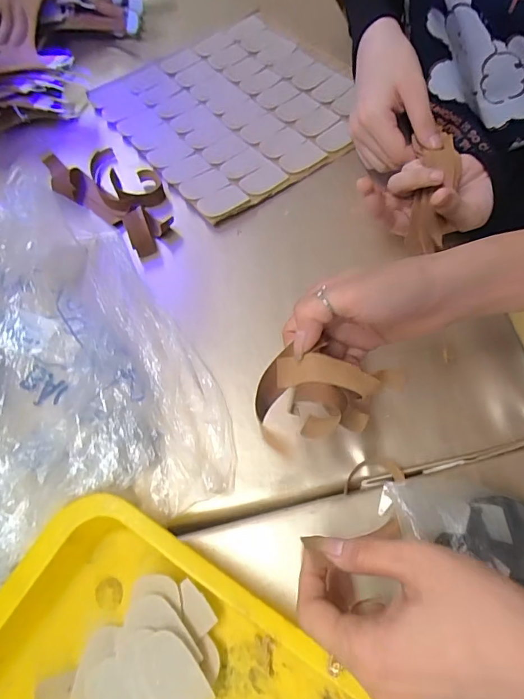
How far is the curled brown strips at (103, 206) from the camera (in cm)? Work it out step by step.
Endpoints: (41, 159), (157, 249)
Actual size ~ 15.5 cm
Size in pixels = sqrt((157 - 41)**2 + (249 - 159)**2) = 147 px
Focal length ~ 440 px
Depth = focal length * actual size / size in pixels = 440 * 15.5 / 147 = 46.4 cm
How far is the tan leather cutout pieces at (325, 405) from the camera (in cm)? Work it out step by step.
Endpoints: (259, 381), (396, 381)
Actual size ~ 8.9 cm
Size in pixels = 396 - 259 = 137 px
Depth = focal length * actual size / size in pixels = 440 * 8.9 / 137 = 28.6 cm
